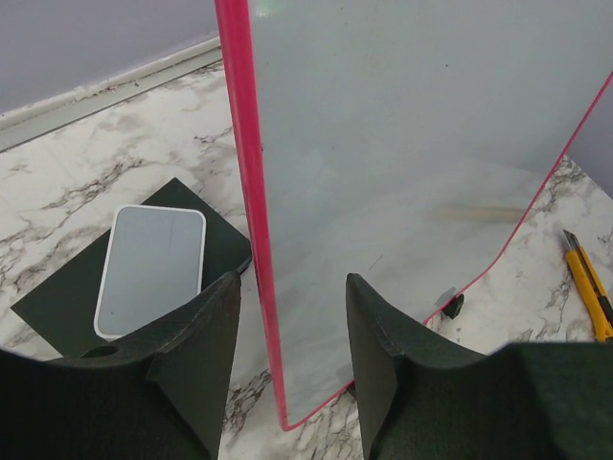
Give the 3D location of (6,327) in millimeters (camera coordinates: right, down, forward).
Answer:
(-246, 75, 301)

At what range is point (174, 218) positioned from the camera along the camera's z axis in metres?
0.297

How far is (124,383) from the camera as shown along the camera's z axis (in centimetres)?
5.7

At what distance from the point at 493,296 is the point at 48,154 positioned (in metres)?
0.504

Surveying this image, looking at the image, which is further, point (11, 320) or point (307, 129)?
point (11, 320)

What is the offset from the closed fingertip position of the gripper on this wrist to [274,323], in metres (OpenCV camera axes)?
(-0.009, 0.021, 0.019)

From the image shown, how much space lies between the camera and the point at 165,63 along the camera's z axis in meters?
0.439

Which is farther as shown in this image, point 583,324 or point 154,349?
point 583,324

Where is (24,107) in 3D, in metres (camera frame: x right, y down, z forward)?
(-0.288, -0.128, 0.374)

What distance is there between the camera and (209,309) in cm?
10.5

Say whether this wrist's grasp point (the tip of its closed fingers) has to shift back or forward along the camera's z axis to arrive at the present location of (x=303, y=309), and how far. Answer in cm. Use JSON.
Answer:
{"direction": "forward", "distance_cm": 2.8}

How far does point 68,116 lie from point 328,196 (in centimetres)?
37.6

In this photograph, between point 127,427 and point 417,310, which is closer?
point 127,427

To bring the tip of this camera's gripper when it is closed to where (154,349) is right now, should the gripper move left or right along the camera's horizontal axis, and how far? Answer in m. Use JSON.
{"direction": "left", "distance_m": 0.025}

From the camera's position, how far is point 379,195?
0.157m

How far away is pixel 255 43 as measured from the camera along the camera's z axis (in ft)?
0.271

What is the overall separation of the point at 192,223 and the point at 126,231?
48 millimetres

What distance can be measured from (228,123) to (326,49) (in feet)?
1.184

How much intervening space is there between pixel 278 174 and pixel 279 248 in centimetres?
3.2

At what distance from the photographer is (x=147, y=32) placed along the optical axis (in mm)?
431

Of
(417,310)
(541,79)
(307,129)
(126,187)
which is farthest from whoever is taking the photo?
(126,187)

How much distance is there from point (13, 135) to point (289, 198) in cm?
38.0

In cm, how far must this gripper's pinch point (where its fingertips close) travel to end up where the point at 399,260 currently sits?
9.1

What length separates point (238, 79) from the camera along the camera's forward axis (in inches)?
3.37

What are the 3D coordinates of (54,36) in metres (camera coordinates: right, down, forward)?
(-0.260, -0.201, 0.377)

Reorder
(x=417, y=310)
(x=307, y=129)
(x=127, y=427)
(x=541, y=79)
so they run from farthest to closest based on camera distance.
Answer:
(x=417, y=310) > (x=541, y=79) > (x=307, y=129) > (x=127, y=427)

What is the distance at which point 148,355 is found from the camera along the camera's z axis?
7.1 cm
